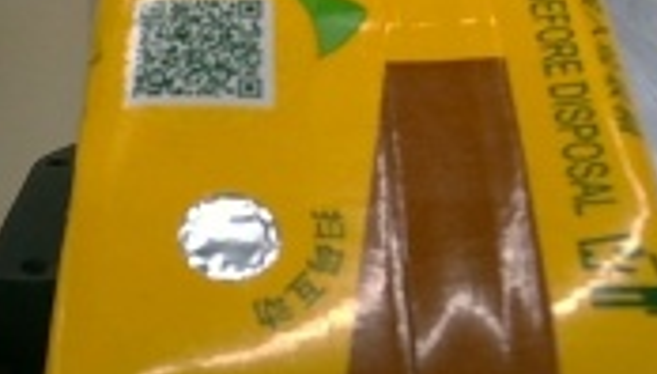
(1) Which is farther out, point 24,160 or point 337,209?
Solution: Point 24,160
(2) Depth to the yellow carton at pixel 356,179, please. Answer in m.
Solution: About 0.069 m
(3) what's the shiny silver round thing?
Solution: a foil seal
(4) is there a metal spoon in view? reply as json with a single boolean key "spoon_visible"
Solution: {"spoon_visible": false}
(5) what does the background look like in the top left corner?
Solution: it's a plain, blurry beige surface.
